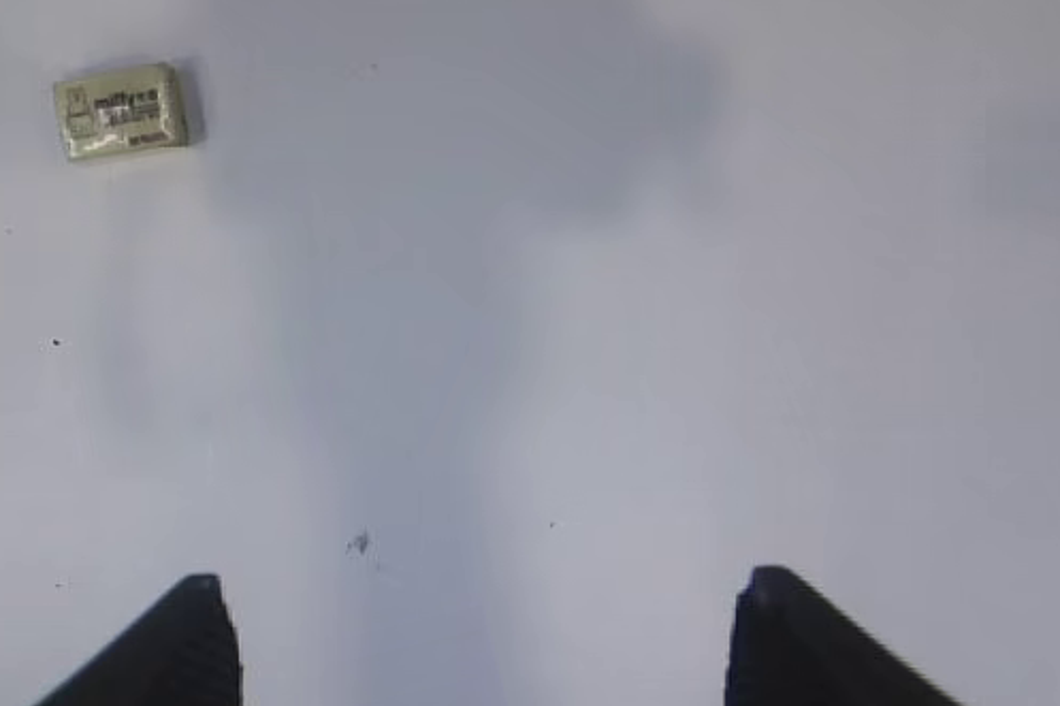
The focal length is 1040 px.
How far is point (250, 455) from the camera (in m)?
0.311
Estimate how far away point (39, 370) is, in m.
0.313
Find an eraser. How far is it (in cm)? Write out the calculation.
Pixel: (122, 107)
Edges: (59, 122), (183, 102)
Span in the image = √((183 - 59)² + (122 - 102)²) = 126 px
Actual span ≈ 3.4 cm
Distance = focal length × actual span / span in the image = 1040 × 3.4 / 126 = 28.1 cm
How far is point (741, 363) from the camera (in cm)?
29.5
